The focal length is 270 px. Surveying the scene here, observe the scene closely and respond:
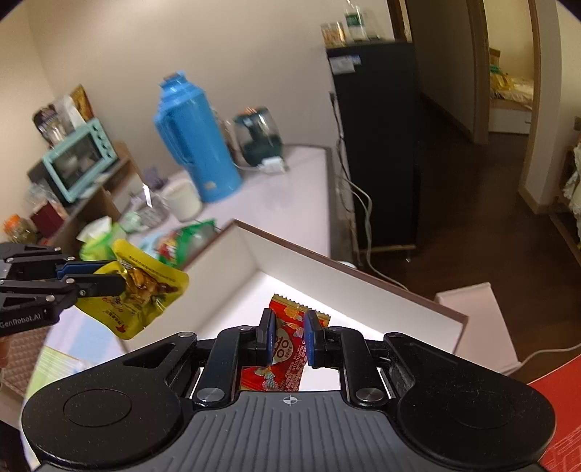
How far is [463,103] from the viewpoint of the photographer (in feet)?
6.455

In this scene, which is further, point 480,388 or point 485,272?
point 485,272

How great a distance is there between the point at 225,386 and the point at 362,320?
31.6cm

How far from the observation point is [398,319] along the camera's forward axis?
28.9cm

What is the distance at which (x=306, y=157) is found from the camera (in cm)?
75.7

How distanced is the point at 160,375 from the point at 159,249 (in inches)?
19.08

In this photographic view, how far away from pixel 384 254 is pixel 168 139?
1.150m

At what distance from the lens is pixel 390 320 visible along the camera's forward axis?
303 millimetres

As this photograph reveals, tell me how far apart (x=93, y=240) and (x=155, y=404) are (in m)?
0.798

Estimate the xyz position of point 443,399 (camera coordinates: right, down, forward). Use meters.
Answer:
(0.036, 0.035, 0.050)

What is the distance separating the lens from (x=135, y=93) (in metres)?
1.060

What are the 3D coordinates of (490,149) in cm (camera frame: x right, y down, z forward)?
(184.1, -94.0, 186.2)

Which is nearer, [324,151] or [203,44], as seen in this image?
[324,151]

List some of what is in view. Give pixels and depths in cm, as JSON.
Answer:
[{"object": "mint-green toaster oven", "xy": [78, 160], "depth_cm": 107.5}, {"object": "yellow pouch", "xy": [142, 291], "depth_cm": 20.6}, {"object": "red snack wrapper", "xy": [287, 345], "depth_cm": 13.1}]

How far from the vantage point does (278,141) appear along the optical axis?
747 mm

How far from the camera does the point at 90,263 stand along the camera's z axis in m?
0.184

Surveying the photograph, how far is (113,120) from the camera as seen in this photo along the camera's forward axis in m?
1.166

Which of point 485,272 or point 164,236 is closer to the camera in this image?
point 164,236
